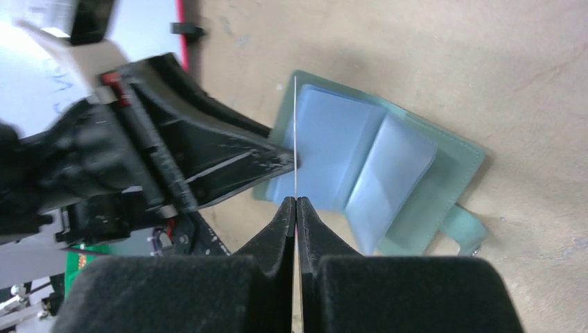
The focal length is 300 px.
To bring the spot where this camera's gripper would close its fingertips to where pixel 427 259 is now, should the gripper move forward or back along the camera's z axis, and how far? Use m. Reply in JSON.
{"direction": "back", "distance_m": 0.116}

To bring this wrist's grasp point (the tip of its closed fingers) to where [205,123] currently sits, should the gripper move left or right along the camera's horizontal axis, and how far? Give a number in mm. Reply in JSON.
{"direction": "left", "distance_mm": 58}

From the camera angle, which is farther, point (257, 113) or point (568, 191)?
point (257, 113)

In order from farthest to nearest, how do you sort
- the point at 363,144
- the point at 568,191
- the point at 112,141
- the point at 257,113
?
the point at 257,113
the point at 363,144
the point at 112,141
the point at 568,191

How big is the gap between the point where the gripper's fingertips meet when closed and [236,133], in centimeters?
7.3

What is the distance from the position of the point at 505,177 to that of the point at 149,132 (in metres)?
0.217

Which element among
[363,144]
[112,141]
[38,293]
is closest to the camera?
[112,141]

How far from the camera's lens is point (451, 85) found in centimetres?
19.6

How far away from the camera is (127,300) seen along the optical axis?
0.031 m

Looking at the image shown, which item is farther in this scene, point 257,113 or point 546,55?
point 257,113

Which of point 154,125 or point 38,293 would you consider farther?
point 38,293

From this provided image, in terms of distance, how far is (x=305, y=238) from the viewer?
91 millimetres

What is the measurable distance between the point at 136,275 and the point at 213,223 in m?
0.408

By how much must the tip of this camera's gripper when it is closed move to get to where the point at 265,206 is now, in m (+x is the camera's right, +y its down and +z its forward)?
(-0.036, 0.024, 0.190)

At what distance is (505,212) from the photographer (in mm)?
181

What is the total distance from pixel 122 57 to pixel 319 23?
0.161 meters

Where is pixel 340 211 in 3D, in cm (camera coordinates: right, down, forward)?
(3.4, 3.3, 25.1)

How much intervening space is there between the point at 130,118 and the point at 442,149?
200mm

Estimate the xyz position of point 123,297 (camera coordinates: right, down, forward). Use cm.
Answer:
(-1.8, 1.3, 3.1)

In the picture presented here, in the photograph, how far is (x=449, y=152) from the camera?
19.9 cm

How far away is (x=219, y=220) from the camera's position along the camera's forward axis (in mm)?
412

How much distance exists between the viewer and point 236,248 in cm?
38.8

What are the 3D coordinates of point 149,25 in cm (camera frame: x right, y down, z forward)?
(-19.9, -19.3, 39.4)

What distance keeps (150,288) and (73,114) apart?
0.220 meters

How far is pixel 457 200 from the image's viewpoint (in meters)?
0.198

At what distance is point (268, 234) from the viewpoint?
0.313ft
